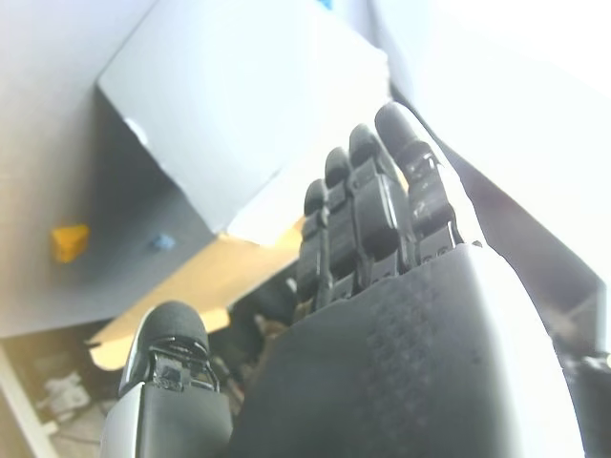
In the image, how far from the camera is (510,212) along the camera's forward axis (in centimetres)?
50.7

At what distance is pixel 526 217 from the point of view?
49.3 cm

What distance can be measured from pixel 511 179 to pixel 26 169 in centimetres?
55.4

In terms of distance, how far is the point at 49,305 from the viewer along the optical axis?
1.288ft

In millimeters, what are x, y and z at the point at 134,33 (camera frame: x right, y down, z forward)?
(-143, -155, 229)

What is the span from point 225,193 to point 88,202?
8.70 inches

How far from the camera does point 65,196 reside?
295 millimetres

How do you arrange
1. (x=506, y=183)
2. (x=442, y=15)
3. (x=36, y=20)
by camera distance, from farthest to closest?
1. (x=506, y=183)
2. (x=442, y=15)
3. (x=36, y=20)

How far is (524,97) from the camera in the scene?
336 millimetres

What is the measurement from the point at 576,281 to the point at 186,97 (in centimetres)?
56.4

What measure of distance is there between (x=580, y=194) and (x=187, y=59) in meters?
0.442

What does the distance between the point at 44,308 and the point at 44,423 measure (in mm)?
338

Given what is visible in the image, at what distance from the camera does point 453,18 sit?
0.304m

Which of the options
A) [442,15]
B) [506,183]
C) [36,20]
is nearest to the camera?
[36,20]

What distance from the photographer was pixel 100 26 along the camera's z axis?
21.3 centimetres

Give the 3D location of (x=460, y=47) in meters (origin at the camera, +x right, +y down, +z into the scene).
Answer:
(0.141, -0.208, 0.330)

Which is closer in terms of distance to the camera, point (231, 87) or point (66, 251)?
point (231, 87)

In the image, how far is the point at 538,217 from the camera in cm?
47.0

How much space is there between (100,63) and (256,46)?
0.429 ft

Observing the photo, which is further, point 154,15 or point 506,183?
point 506,183

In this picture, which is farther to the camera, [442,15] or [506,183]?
[506,183]

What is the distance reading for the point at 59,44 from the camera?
0.204 meters

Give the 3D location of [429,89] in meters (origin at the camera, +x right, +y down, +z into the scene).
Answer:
(0.139, -0.209, 0.426)
